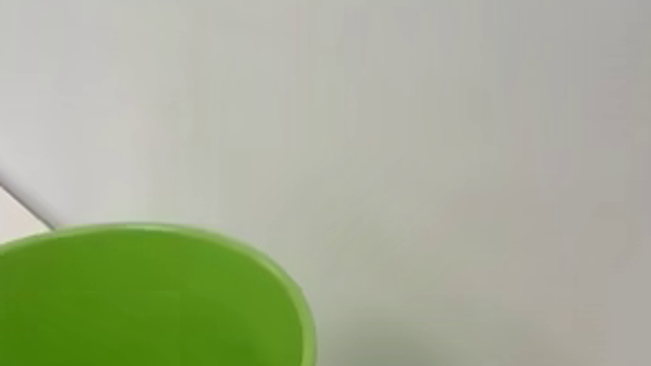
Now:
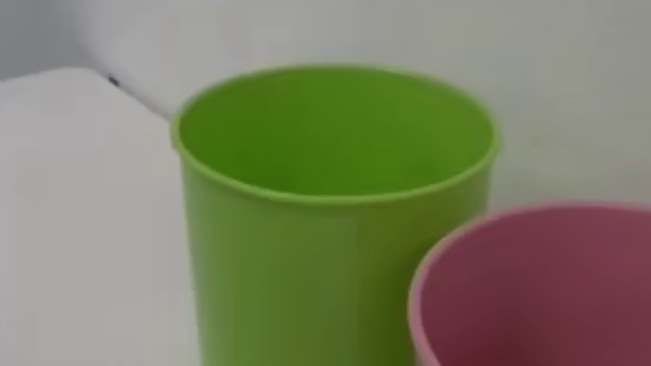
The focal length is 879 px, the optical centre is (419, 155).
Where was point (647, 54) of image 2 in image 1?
[531, 203]
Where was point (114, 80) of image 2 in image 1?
out of view
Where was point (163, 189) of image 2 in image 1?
out of view
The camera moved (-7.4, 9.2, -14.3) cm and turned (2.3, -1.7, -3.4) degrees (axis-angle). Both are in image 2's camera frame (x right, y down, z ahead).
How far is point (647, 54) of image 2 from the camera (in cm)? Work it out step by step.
Same point in image 1: (531, 203)
Lens distortion: small
Corrected for the turn = (531, 203) rotated by (-2.3, 1.7, 3.4) degrees = (554, 246)
Disparity in y = 246 − 54 = 192 px
Pixels from centre = 246 − 155 = 91 px
Depth = (focal length × move down − pixels from centre × move ahead) ÷ disparity = (879 × 9.2 − 91 × (-14.3)) ÷ 192 = (8086.8 − (-1301.3)) ÷ 192 = 9388.1 ÷ 192 = 48.9 cm
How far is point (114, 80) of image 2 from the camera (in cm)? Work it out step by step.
Same point in image 1: out of view, so can't triangulate
Depth by eye ≈ 103.9 cm
